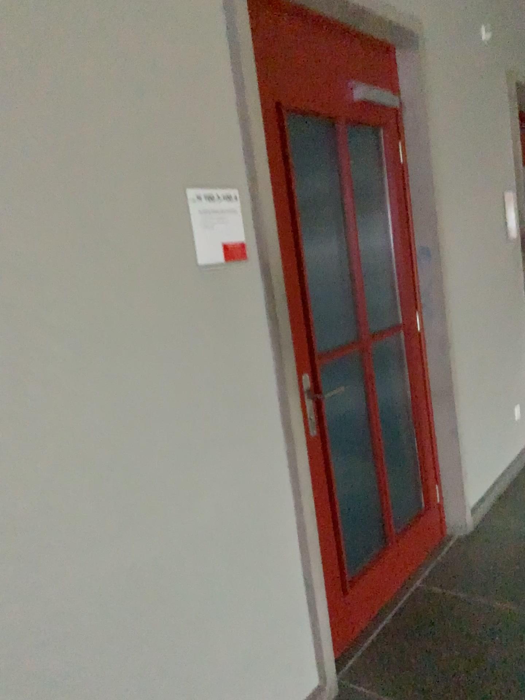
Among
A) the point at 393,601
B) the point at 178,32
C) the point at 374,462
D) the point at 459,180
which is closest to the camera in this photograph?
the point at 178,32

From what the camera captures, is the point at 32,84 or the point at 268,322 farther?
the point at 268,322

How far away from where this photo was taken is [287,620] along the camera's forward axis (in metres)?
1.86

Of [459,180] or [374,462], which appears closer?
[374,462]

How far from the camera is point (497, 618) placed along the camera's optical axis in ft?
7.40

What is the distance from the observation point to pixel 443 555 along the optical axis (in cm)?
278

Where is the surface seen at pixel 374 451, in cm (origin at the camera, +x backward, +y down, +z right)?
(-264, 49, 51)

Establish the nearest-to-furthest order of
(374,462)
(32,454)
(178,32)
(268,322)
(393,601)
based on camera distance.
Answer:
1. (32,454)
2. (178,32)
3. (268,322)
4. (393,601)
5. (374,462)

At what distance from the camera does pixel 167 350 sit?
1500 mm

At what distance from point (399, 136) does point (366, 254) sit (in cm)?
64

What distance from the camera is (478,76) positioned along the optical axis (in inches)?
135

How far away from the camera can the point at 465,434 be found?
317cm

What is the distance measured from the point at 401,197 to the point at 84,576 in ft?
6.90

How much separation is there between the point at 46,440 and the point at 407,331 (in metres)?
1.92

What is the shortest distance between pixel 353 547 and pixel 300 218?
1.37 metres

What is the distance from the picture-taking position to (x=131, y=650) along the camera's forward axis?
4.55 feet

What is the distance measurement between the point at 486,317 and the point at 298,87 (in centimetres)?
186

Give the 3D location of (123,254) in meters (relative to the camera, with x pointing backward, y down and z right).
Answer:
(-1.40, -0.21, -0.33)

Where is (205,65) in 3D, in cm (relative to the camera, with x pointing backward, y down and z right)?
(-163, -77, -16)

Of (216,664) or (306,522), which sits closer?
(216,664)

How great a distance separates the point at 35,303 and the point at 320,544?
1.26m

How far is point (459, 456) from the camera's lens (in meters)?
3.07

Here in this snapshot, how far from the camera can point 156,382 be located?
1472 millimetres
